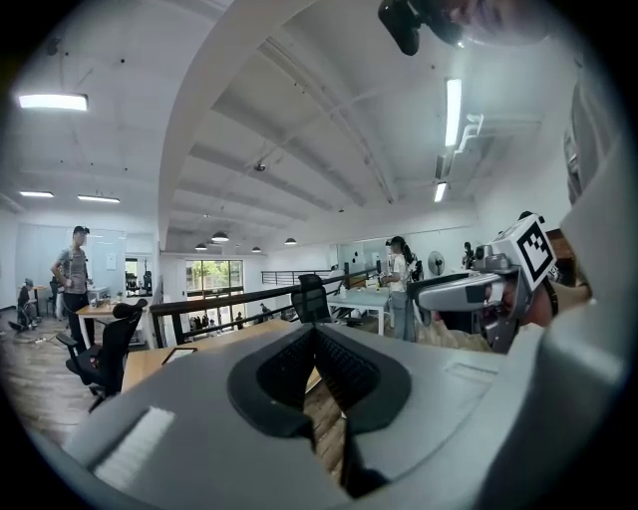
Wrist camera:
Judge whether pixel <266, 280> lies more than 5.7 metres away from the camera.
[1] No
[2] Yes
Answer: [2]
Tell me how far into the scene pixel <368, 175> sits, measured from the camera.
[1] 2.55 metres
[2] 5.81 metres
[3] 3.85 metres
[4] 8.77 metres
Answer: [3]
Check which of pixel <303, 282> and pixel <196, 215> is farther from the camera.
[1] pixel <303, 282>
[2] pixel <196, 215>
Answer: [2]
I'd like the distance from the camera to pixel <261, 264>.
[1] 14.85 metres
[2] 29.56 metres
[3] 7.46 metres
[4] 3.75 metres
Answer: [3]
